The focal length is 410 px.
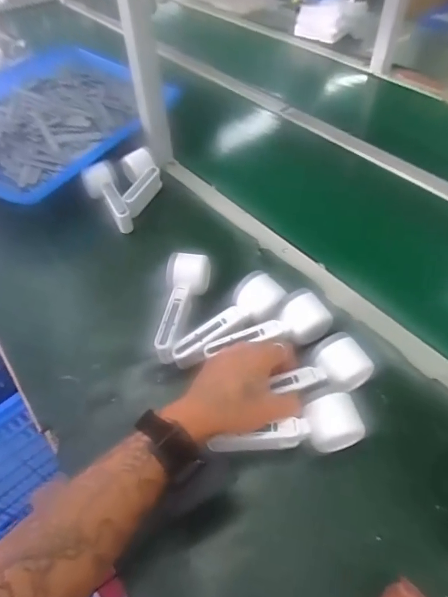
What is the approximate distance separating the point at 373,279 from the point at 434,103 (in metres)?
0.49

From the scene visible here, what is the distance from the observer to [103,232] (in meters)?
0.73

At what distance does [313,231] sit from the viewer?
3.638 ft

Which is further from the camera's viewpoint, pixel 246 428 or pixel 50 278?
pixel 50 278

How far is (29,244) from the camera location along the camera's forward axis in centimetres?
67.8

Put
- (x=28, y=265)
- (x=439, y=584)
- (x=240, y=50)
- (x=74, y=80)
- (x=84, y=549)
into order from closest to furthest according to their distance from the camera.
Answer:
(x=84, y=549), (x=439, y=584), (x=28, y=265), (x=74, y=80), (x=240, y=50)

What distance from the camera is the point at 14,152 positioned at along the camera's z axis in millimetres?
695

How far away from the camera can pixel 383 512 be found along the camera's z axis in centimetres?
40.8

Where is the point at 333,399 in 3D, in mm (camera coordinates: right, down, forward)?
(115, 106, 428)

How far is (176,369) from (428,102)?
98.6 cm

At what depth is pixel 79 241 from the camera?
0.72 meters

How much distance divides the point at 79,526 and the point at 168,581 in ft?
0.42

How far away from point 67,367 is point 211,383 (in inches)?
15.58

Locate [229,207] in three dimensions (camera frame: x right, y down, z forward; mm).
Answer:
(9, -158, 708)

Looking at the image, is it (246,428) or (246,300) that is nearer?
(246,428)

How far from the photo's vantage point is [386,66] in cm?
104.0

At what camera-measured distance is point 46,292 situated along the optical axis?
0.70 metres

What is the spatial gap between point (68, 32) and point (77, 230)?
126.8 centimetres

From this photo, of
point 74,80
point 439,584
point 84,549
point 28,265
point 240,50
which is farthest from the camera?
point 240,50

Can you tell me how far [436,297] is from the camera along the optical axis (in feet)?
2.74

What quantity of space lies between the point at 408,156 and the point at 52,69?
91.3 centimetres

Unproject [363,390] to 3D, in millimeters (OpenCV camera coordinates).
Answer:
(166, 109, 486)
